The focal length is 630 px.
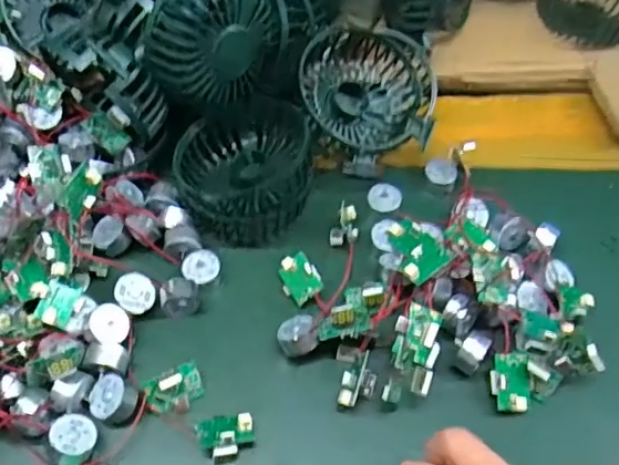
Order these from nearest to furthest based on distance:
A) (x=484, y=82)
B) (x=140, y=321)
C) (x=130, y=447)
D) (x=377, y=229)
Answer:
(x=130, y=447), (x=140, y=321), (x=377, y=229), (x=484, y=82)

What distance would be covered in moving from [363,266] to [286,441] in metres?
0.132

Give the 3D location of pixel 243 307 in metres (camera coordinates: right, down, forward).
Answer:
(-0.042, 0.047, 0.392)

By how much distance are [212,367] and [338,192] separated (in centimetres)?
15.6

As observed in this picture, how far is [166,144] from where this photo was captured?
0.426 metres

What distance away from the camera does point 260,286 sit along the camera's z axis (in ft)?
1.312

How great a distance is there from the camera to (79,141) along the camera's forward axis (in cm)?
41.8

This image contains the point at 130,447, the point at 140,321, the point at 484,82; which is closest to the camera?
the point at 130,447

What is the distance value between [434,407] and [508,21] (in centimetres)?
35.1

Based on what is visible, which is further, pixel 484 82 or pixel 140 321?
pixel 484 82

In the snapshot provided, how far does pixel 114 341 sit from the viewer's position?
356 millimetres

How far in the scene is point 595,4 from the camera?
0.548 meters

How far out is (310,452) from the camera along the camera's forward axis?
0.337 meters

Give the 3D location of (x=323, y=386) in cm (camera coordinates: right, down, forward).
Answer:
(0.8, 8.9, 36.0)

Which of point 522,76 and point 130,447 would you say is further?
point 522,76

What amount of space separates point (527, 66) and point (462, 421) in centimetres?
29.5

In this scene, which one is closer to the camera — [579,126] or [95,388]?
[95,388]

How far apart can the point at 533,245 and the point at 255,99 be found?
8.26 inches

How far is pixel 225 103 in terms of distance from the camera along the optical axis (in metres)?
0.423

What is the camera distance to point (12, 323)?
35.7 centimetres

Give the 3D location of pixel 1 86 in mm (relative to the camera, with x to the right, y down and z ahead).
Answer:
(-200, -95, 407)

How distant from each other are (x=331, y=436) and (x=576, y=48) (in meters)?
0.385

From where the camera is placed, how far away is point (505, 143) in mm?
519
